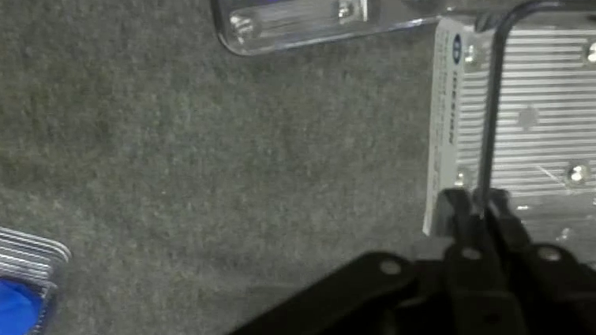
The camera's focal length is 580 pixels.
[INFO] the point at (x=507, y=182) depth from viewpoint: 22 cm
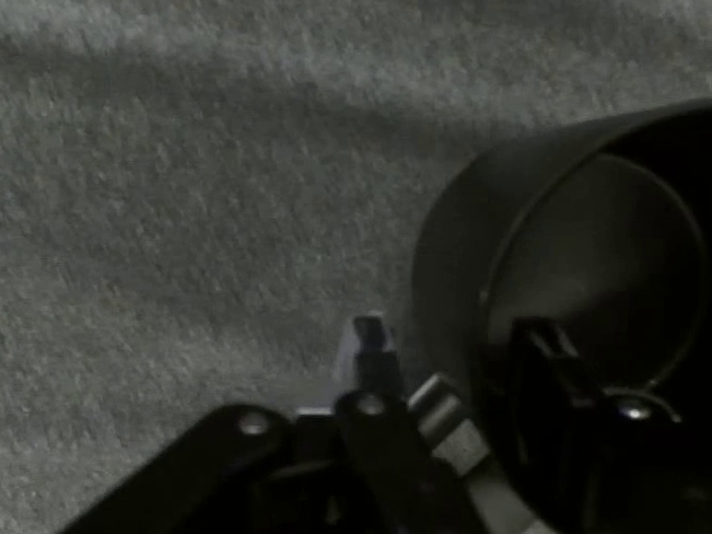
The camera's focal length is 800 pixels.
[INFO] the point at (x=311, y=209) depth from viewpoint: 23 cm
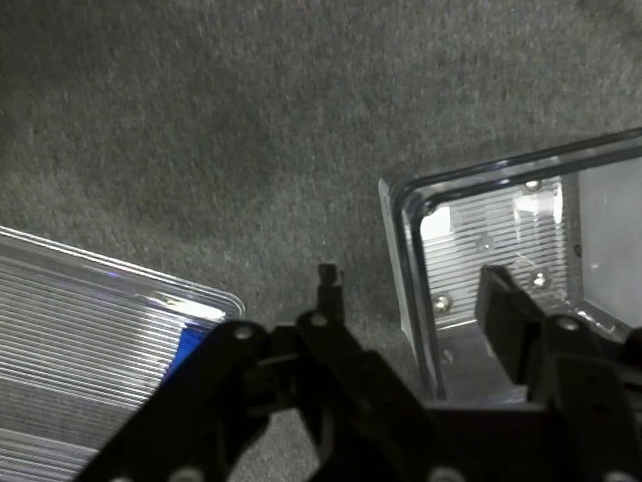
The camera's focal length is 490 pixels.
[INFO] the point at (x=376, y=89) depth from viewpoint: 24 cm
